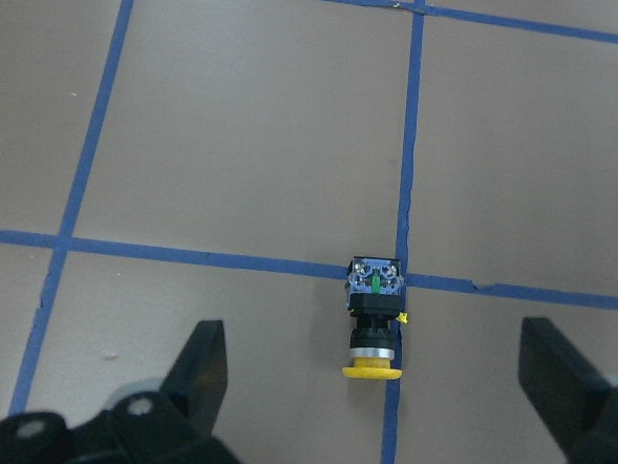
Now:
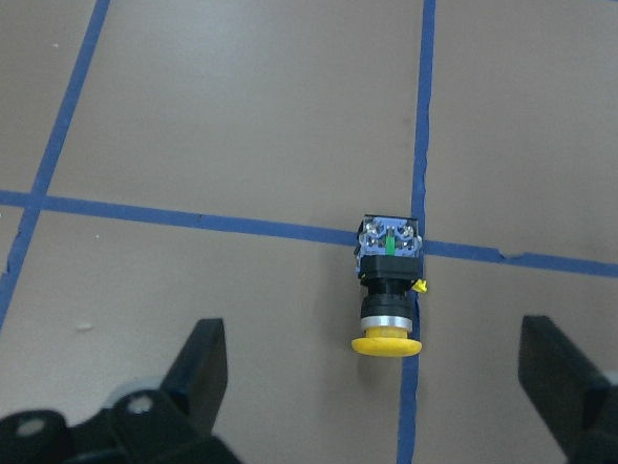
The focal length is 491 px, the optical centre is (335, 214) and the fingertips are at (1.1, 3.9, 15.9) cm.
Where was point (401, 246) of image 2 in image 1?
[385, 284]
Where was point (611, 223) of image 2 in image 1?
[575, 254]
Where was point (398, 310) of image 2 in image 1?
[382, 342]
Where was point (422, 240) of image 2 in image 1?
[404, 278]
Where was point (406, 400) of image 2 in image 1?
[389, 416]
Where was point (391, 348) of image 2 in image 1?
[375, 375]
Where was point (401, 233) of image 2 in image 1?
[385, 272]
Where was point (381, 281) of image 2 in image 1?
[367, 316]
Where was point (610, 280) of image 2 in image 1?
[569, 308]
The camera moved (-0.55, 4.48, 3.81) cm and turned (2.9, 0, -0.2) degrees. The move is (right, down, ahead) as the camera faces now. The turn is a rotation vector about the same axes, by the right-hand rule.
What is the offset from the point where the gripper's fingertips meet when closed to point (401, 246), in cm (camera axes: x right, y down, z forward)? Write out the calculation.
Match in image 1: (385, 284)
Lens distortion: small
Without the rotation = (385, 284) rotated by (-2.9, 0, 0.2) degrees = (385, 310)
Shift in y = 310 − 246 = 64 px
Pixels from centre = 310 − 214 = 96 px
Depth = (focal length × move down − pixels from centre × move ahead) / shift = (491 × 4.48 − 96 × 3.81) / 64 = (2199.68 − 365.76) / 64 = 1833.92 / 64 = 28.7 cm
Right of the camera = (x − centre x) × depth / focal length = (401 − 335) × 28.7 / 491 = 3.9 cm
Down from the camera = (y − centre y) × depth / focal length = (246 − 214) × 28.7 / 491 = 1.9 cm
Offset = (right, down, depth) − fingertips = (3.9, 1.9, 28.7) − (1.1, 3.9, 15.9) = (2.8, -2.0, 12.8) cm
Between the fingers? no
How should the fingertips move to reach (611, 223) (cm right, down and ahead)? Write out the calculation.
Match in image 1: (575, 254)
Lens distortion: small
Without the rotation = (575, 254) rotated by (-2.9, 0, 0.2) degrees = (576, 280)
Shift in y = 280 − 223 = 57 px
Pixels from centre = 280 − 214 = 66 px
Depth = (focal length × move down − pixels from centre × move ahead) / shift = (491 × 4.48 − 66 × 3.81) / 57 = (2199.68 − 251.46) / 57 = 1948.22 / 57 = 34.2 cm
Right of the camera = (x − centre x) × depth / focal length = (611 − 335) × 34.2 / 491 = 19.2 cm
Down from the camera = (y − centre y) × depth / focal length = (223 − 214) × 34.2 / 491 = 0.6 cm
Offset = (right, down, depth) − fingertips = (19.2, 0.6, 34.2) − (1.1, 3.9, 15.9) = (18.1, -3.3, 18.3) cm
Between the fingers? no
